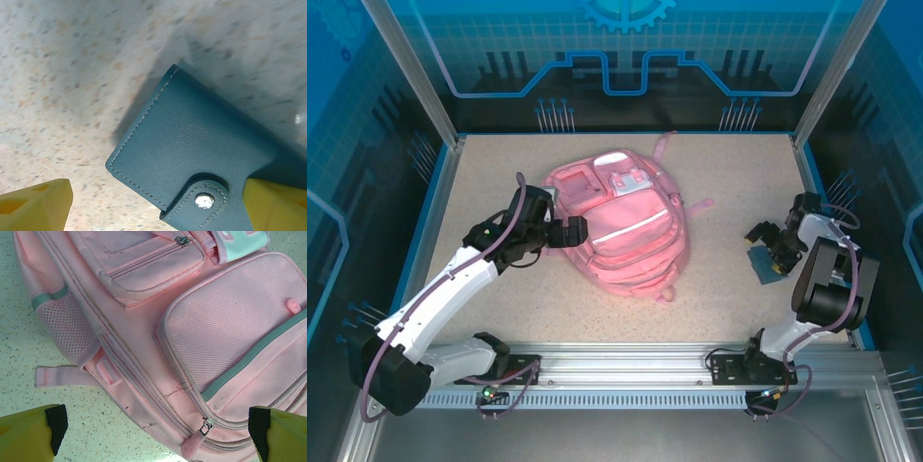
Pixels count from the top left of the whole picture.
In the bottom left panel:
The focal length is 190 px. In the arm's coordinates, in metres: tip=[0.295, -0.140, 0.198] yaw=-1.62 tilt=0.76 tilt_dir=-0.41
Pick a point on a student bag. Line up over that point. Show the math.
Student bag: at (144, 356)
Going straight down, the gripper lands at: (122, 401)
Gap right in the image ~ 0.011 m
Gap up in the image ~ 0.041 m
Image right, in the arm's axes = (cos(yaw), sin(yaw)) = (cos(-1.62), sin(-1.62)) = (-0.049, -0.999)
Image up, in the arm's axes = (-sin(yaw), cos(yaw)) = (0.999, -0.049)
Move = gap right * image right + gap up * image up = 0.011 * (-0.049, -0.999) + 0.041 * (0.999, -0.049) = (0.040, -0.013) m
New position = tip + move = (0.295, -0.140) + (0.040, -0.013) = (0.335, -0.153) m
Length of the move = sqrt(0.040**2 + (-0.013)**2) = 0.042 m
Already lined up (within 0.02 m)? 0.042 >= 0.02, so no
